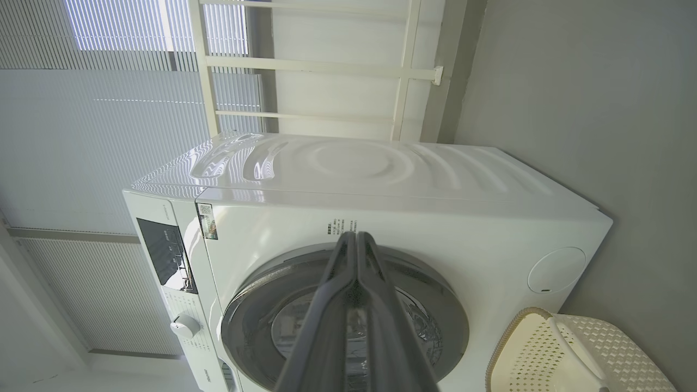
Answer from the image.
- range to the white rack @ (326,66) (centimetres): 98.7
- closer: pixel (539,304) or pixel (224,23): pixel (539,304)
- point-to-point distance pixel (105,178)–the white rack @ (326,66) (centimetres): 124.8
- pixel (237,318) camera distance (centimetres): 42.2
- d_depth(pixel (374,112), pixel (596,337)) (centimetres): 74.7
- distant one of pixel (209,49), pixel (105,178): pixel (105,178)
